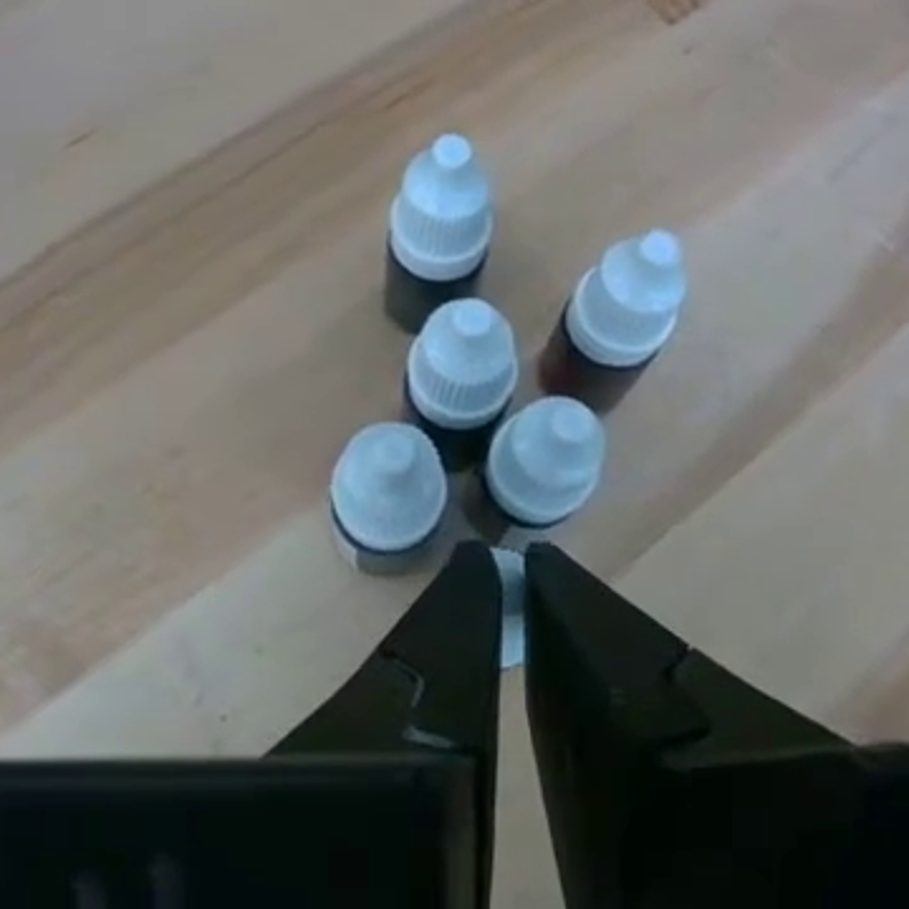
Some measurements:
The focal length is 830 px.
To carry something from the white cap located at (440, 218) over to the small bottle located at (614, 329), which direction in the camera image does the arm travel, left or right? -> Right.
Which way does the white cap located at (440, 218) slide in the picture if it's pulled away from the small bottle located at (614, 329), right or left? -> Left.
